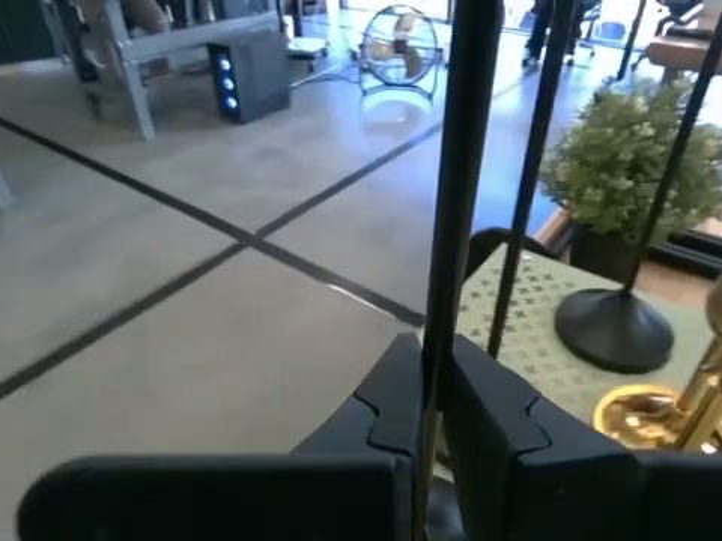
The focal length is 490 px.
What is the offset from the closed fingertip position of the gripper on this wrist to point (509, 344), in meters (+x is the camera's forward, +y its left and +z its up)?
(0.176, -0.072, -0.024)

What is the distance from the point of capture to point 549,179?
47.8cm

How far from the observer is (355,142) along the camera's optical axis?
303.2cm

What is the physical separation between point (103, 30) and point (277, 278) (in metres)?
2.05

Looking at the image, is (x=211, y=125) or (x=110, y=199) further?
(x=211, y=125)

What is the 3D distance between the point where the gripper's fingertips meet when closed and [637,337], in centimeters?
21.1

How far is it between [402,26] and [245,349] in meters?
2.95

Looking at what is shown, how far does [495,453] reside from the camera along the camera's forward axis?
0.06 m

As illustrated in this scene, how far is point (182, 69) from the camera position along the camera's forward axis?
384.8cm

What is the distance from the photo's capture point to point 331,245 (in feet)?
7.06

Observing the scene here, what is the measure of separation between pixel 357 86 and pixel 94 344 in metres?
3.00

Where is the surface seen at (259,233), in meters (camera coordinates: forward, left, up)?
(2.239, 0.455, 0.166)

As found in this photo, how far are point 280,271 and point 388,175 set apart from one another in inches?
37.99

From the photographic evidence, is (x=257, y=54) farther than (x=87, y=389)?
Yes

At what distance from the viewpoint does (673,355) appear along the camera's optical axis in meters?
0.27

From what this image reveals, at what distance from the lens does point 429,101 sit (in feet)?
11.91

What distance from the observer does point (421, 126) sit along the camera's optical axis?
3216 mm

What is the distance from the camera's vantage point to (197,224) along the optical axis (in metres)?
2.32

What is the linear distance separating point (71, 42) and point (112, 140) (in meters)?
0.70

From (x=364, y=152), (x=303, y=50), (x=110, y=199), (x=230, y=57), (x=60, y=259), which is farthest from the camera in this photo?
(x=303, y=50)

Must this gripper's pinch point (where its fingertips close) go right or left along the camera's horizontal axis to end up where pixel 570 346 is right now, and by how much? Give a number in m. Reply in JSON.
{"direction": "right", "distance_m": 0.106}

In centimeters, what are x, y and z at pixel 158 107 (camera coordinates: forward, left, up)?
(366.7, 148.0, 119.9)

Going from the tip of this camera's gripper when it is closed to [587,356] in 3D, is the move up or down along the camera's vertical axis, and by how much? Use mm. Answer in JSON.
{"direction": "down", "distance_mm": 29}

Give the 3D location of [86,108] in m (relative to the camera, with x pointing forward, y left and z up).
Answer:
(3.675, 2.004, 1.184)

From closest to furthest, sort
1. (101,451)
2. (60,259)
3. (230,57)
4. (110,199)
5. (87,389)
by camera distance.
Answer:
(101,451)
(87,389)
(60,259)
(110,199)
(230,57)

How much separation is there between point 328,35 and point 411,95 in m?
1.46

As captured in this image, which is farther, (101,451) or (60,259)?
(60,259)
